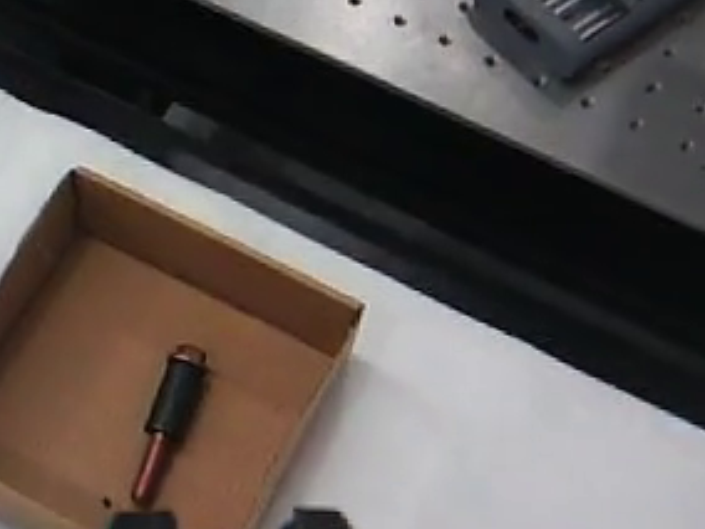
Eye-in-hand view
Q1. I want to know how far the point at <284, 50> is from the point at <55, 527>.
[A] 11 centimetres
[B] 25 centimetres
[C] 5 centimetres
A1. B

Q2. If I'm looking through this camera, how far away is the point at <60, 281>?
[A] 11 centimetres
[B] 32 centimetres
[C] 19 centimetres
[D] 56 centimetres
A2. D

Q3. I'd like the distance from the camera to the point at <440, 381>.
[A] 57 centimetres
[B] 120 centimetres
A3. A

